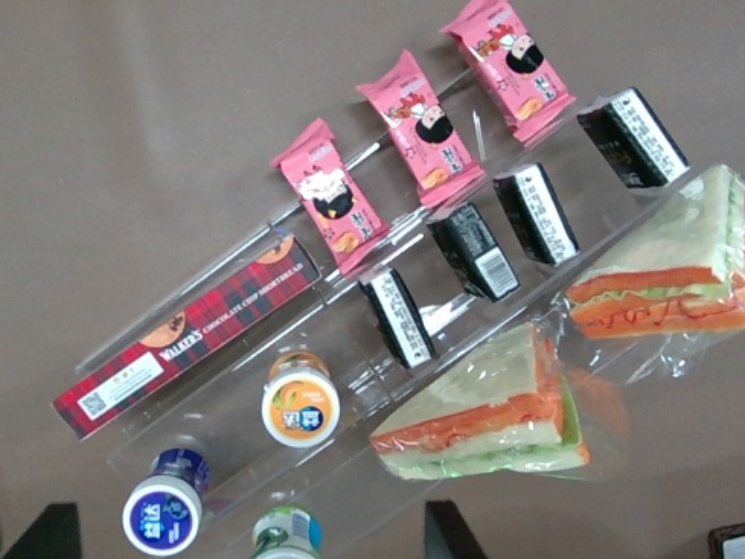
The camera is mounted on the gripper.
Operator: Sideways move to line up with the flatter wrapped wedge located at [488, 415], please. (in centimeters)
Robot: Right 12.5 centimeters
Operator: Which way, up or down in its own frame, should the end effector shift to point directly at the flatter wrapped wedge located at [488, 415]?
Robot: Down
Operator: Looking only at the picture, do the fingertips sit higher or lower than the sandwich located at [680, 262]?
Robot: Lower
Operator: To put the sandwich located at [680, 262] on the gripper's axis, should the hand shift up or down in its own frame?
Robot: Up
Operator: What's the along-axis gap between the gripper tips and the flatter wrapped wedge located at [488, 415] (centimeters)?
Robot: 19.3 centimeters
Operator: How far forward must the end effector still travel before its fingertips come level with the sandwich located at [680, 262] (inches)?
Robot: 7.3 inches
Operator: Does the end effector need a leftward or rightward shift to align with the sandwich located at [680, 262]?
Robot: Right
